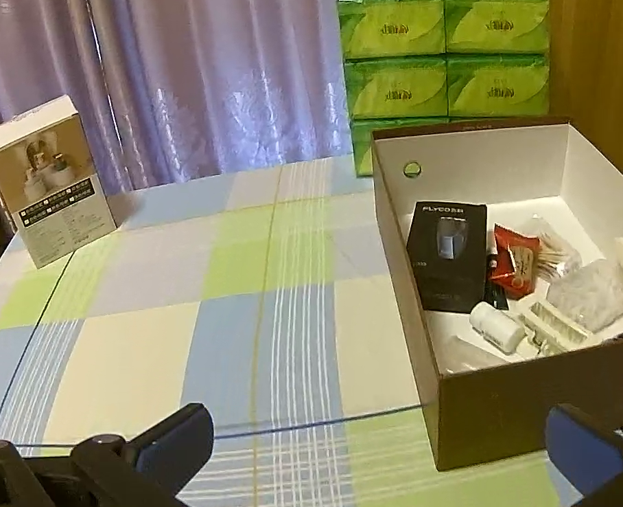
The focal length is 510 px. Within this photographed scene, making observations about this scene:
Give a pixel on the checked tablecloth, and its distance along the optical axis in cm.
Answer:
[145, 327], 53.2 cm

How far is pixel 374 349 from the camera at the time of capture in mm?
462

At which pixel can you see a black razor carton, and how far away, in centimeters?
[448, 256], 47.7 centimeters

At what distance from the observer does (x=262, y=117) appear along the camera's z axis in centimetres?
157.6

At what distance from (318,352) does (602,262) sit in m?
0.299

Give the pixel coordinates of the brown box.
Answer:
(556, 396)

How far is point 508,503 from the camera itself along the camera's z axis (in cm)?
31.9

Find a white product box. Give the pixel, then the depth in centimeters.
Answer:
[52,179], 61.1 centimeters

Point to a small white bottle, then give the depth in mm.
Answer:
(496, 328), 428 mm

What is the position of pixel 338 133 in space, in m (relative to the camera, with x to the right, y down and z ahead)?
(0.080, -0.380, 1.601)

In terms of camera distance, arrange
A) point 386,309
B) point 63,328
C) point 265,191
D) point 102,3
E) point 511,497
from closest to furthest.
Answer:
point 511,497
point 386,309
point 63,328
point 265,191
point 102,3

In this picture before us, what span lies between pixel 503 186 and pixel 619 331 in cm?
24.3

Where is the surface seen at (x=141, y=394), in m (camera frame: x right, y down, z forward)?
(-0.165, 0.131, 0.459)

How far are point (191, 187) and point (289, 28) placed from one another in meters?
0.864

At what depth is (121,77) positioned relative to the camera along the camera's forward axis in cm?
141.3

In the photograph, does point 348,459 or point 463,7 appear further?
point 463,7

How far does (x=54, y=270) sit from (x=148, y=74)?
98.3cm

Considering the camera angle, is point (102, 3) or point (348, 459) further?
point (102, 3)

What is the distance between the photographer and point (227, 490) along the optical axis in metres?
0.369

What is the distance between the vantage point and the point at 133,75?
1437mm

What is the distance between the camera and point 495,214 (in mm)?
595

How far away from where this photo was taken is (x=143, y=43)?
138.6cm

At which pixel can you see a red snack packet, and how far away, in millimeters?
(515, 262), 472 millimeters
